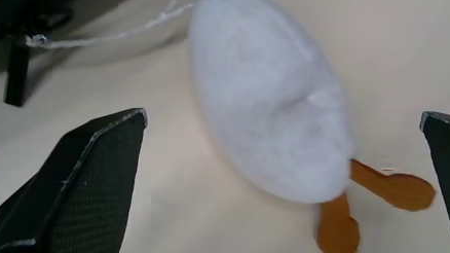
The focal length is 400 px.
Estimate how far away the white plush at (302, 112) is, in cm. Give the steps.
Actual size ≈ 5.1 cm
Edge pixels: (234, 168), (339, 82)
Size in pixels = √((339 - 234)² + (168 - 82)²) = 136 px
Depth = focal length · actual size / size in pixels = 400 · 5.1 / 136 = 15.0 cm
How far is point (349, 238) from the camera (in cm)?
15.8
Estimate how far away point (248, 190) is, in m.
0.161
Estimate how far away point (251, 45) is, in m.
0.142
